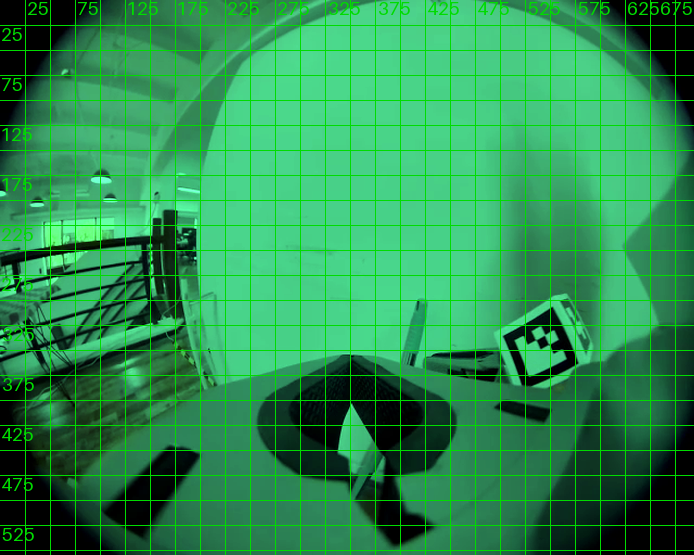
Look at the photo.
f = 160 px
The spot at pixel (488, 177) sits 20.8 cm from the camera.
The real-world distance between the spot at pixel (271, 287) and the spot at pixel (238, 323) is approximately 27.1 cm.
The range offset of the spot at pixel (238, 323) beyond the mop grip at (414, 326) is 26.7 cm.
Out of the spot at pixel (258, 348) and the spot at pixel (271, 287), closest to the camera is the spot at pixel (271, 287).
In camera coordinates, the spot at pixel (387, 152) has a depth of 26.9 cm.
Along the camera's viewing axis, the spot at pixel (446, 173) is 23.7 cm out.
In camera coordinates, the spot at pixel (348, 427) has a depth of 39.1 cm.
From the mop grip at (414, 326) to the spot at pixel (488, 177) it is 29.9 cm.
